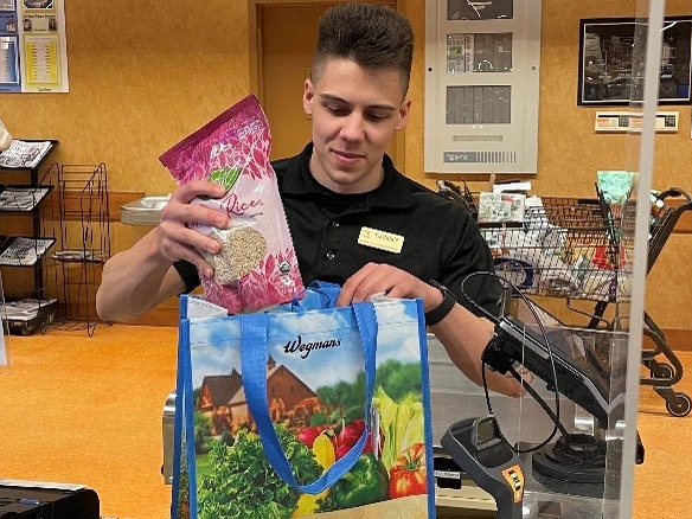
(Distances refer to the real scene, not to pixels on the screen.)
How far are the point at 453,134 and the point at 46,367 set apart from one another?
10.1 feet

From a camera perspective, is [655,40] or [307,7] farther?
[307,7]

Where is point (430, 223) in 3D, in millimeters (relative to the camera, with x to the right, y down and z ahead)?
(185, -79, 2092)

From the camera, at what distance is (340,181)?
6.57 ft

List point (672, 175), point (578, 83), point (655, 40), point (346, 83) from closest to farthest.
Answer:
point (655, 40) < point (672, 175) < point (346, 83) < point (578, 83)

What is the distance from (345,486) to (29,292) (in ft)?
21.3

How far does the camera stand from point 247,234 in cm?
151

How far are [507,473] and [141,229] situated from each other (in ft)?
20.1

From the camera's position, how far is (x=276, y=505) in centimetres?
138

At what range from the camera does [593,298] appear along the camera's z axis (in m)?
3.12

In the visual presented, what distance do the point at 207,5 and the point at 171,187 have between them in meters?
1.36

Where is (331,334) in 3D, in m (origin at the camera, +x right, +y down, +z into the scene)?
(-0.02, 0.11, 1.40)

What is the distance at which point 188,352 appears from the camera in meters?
1.33

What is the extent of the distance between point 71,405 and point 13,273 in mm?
2565

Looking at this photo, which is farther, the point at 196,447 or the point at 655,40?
the point at 196,447

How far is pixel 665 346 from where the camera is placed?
6.99 ft

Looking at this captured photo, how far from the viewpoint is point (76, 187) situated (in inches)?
288

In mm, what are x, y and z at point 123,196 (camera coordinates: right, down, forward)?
(-1682, -480, 7196)

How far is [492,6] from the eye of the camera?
6316 millimetres

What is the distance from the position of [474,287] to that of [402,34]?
1.85 ft

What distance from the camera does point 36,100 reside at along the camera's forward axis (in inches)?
287

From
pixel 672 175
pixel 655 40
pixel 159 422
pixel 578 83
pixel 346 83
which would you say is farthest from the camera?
pixel 578 83

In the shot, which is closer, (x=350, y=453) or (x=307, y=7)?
(x=350, y=453)
